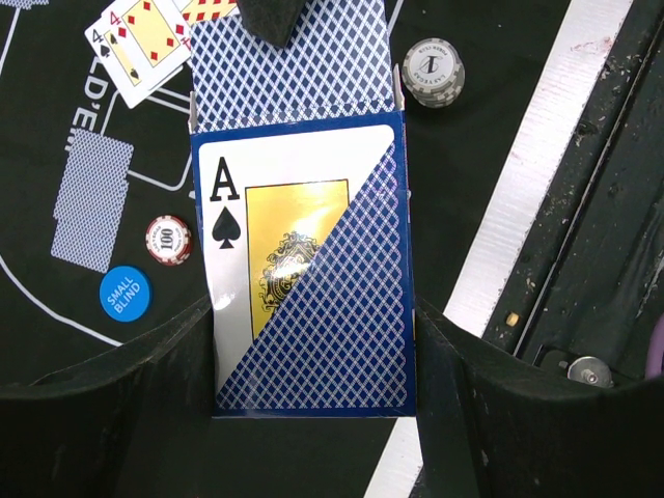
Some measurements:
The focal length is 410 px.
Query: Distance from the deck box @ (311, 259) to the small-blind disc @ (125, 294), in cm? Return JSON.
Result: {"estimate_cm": 30.8}
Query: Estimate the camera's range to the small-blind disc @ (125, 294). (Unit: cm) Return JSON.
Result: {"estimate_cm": 36.5}
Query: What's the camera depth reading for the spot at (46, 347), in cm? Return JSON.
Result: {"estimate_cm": 38.5}
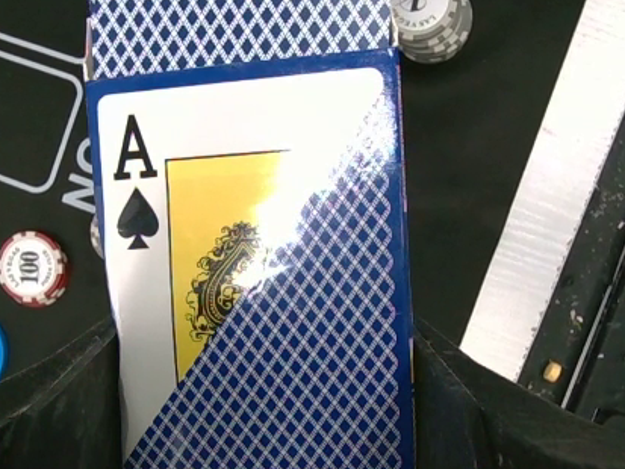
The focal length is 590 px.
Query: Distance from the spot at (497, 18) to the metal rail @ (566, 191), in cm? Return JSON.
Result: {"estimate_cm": 9.9}
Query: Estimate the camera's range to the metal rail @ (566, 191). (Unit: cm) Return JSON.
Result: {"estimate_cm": 31.6}
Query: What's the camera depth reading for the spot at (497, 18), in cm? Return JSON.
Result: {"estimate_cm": 32.2}
